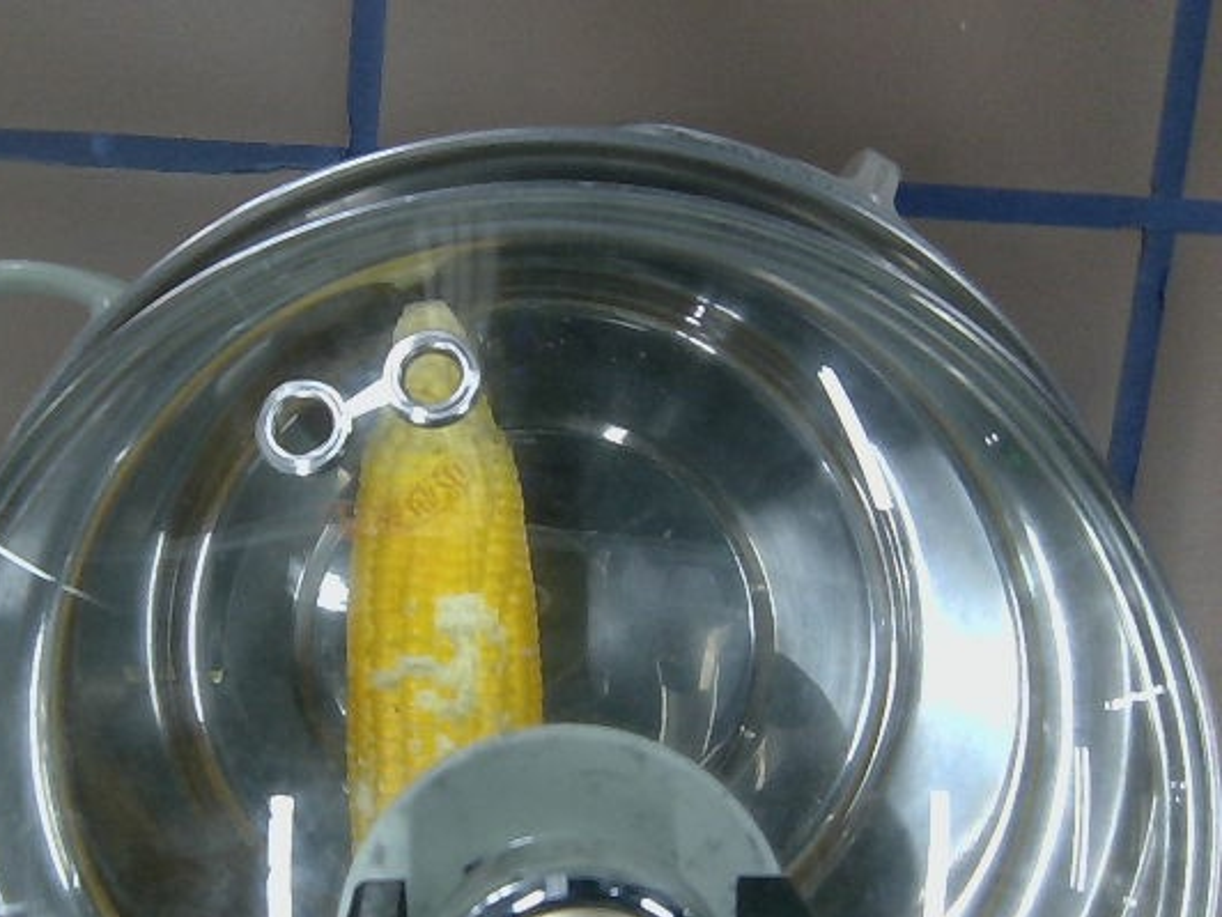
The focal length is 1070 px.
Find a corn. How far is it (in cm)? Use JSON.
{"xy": [444, 610], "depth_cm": 24.4}
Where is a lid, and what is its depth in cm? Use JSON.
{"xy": [837, 561], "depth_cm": 26.7}
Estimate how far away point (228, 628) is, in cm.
26.8
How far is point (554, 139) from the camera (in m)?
0.18
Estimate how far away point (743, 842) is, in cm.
16.5
